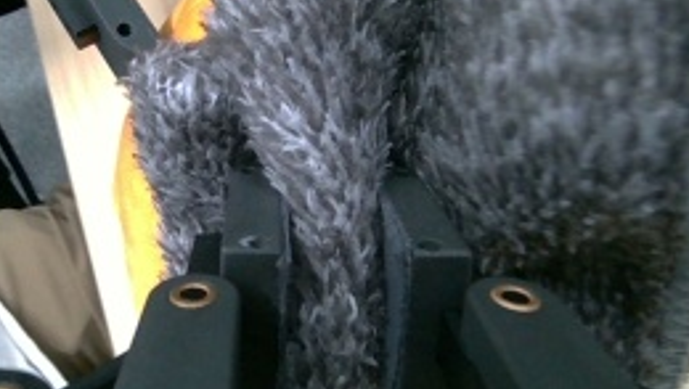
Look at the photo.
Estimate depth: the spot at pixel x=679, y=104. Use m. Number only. 0.072
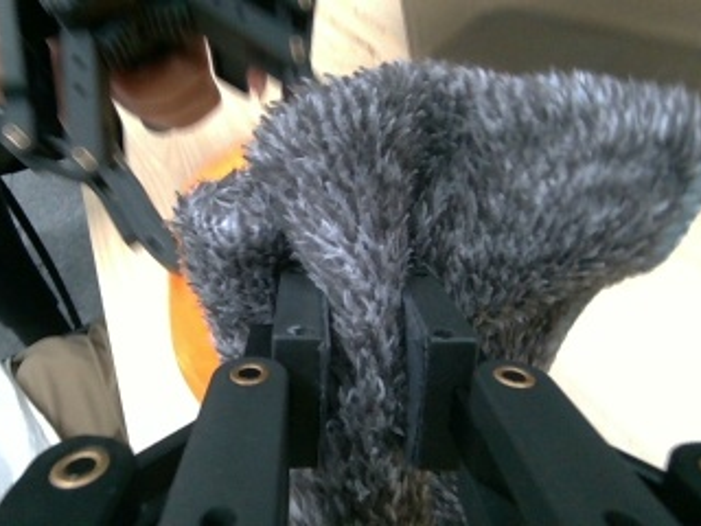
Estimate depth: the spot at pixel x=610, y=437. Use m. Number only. 0.203
